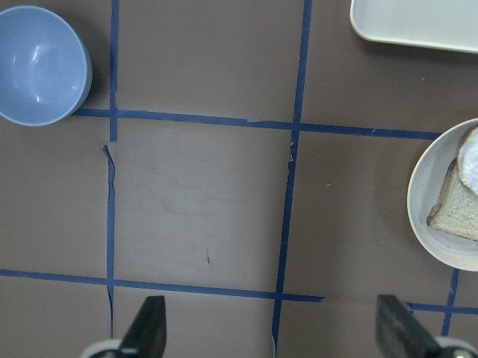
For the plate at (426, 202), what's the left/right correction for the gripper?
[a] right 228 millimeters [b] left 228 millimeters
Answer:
[a] right 228 millimeters
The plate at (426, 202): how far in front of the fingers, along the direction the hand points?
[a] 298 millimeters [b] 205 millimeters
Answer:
[a] 298 millimeters
